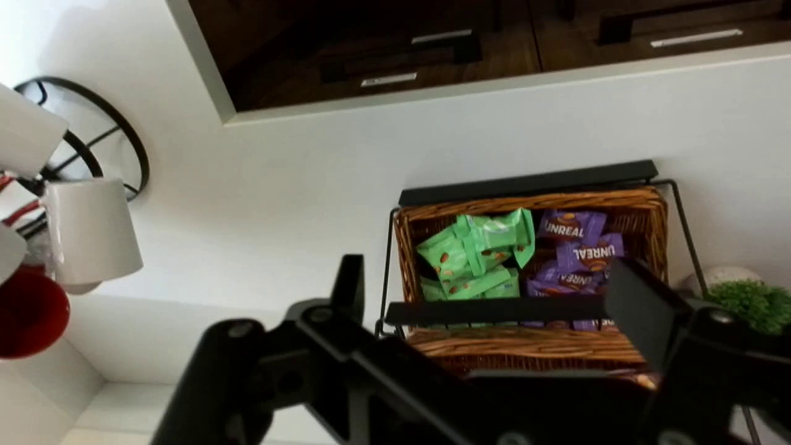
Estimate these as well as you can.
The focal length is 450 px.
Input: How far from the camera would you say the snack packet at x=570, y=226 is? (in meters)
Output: 0.524 m
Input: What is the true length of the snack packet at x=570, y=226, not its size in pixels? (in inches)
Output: 2.7 in
